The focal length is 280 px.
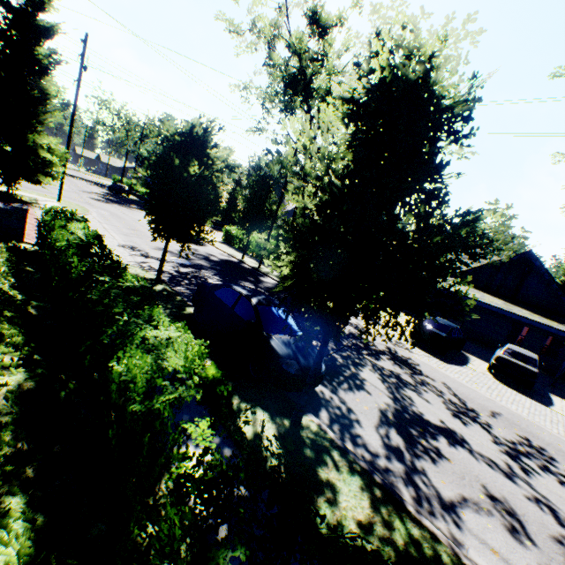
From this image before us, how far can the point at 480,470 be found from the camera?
21.5 ft

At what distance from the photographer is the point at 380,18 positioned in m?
18.4

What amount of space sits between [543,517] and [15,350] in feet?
33.4

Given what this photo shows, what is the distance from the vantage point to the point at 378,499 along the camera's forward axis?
15.4 ft

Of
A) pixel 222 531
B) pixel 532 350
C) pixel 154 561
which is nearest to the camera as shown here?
pixel 154 561

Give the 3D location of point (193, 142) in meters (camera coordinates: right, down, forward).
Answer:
(-3.12, -4.92, 9.93)

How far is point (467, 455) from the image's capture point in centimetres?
693

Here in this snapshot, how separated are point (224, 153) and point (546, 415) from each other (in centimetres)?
1612

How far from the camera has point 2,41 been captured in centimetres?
1491

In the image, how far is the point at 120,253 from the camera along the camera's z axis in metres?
13.8

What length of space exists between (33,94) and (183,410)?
2090 cm

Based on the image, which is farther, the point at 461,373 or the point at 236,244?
the point at 236,244

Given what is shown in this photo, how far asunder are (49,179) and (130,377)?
20.8 meters

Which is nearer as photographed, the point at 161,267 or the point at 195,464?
the point at 195,464

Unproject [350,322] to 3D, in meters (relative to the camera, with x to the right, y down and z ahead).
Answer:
(3.76, 2.21, 15.53)

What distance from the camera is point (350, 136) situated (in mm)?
4828

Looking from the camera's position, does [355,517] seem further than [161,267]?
No

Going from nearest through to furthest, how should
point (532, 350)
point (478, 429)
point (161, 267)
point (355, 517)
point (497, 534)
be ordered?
point (355, 517)
point (497, 534)
point (478, 429)
point (161, 267)
point (532, 350)

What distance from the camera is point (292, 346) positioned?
709 cm

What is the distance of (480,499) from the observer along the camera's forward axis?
18.5 feet

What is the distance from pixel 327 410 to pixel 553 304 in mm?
22252

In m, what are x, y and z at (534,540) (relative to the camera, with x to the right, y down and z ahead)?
(4.53, 4.64, 5.07)

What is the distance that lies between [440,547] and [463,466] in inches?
113
